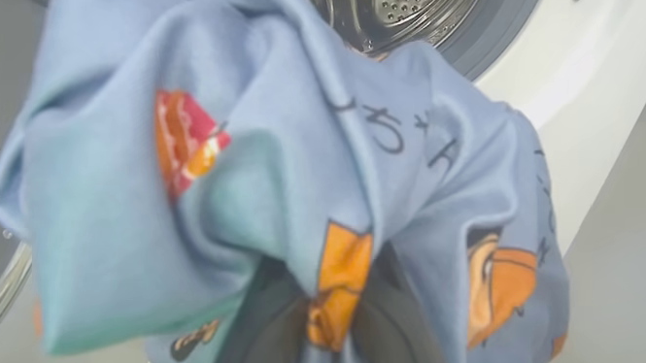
Q1. Between the point at (569, 184) and the point at (592, 266), how much farther out is the latter? Reply in plain English.
A1. That's about 0.263 m.

Q2. Could you estimate how far the point at (25, 324) is from the camera? Reply in plain English.
A2. Estimated at 0.582 m.

Q3. How far into the scene is the point at (578, 239), counting from the camera? Reply in plain English.
A3. The point at (578, 239) sits about 0.781 m away.

Q4. What's the range from the camera to the point at (576, 62)? Reply in plain English.
A4. That's 0.400 m.

Q5. farther from camera: the point at (511, 214) or the point at (597, 143)? Reply in plain English.
A5. The point at (597, 143) is the more distant one.

Q6. Give the 3D distance separating the point at (25, 324) and the point at (597, 143). Reply in plain English.
A6. Approximately 0.652 m.

